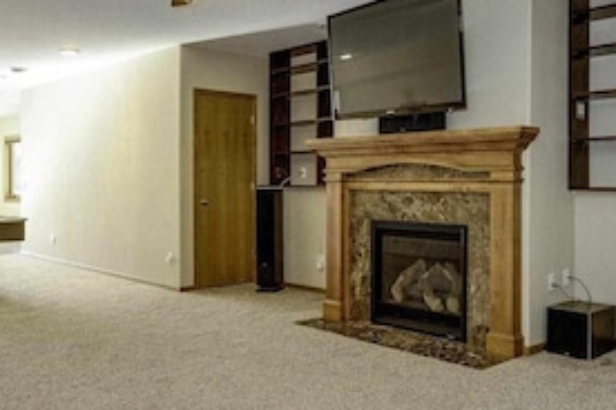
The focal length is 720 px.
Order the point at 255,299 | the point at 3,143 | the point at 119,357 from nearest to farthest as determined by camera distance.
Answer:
the point at 119,357
the point at 255,299
the point at 3,143

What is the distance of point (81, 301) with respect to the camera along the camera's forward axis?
20.2 ft

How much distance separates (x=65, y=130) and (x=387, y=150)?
503 centimetres

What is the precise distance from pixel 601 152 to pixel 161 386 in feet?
9.95

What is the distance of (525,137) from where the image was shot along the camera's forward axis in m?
4.13

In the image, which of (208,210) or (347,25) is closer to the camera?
(347,25)

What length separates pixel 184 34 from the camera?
628 centimetres

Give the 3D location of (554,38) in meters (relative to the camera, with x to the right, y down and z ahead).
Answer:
(1.53, -1.02, 4.47)

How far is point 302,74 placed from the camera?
7.10 m

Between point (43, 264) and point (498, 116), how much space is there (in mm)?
6284

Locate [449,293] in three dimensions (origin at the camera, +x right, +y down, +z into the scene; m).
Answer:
(0.96, 0.60, 4.82)

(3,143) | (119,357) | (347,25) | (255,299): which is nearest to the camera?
(119,357)

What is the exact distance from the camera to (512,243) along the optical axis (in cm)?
425

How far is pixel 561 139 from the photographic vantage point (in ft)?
15.0

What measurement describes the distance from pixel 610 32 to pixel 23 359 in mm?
4058

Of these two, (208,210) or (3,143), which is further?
(3,143)

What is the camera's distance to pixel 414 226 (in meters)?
4.89

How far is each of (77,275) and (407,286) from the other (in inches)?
165

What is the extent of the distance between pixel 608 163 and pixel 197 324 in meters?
2.99

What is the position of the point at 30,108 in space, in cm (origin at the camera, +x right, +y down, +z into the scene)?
(-356, -124, 942)

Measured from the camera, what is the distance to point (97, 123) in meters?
7.96

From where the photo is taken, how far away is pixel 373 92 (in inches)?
193
